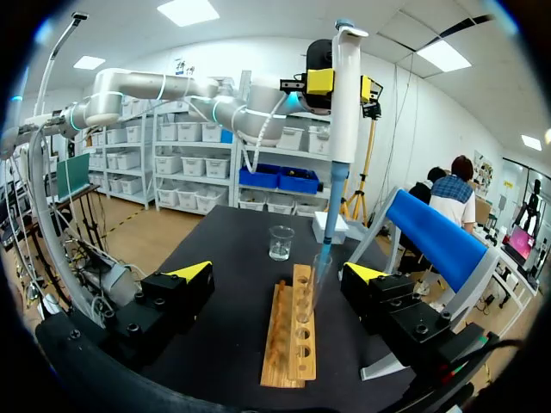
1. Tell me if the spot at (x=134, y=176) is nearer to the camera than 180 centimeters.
No
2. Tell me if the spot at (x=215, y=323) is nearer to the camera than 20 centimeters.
No
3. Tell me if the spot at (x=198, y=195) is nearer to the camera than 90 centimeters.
No
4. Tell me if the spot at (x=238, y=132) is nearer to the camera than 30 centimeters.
No
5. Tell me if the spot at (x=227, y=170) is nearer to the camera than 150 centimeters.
No
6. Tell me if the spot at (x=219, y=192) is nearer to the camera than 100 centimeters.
No
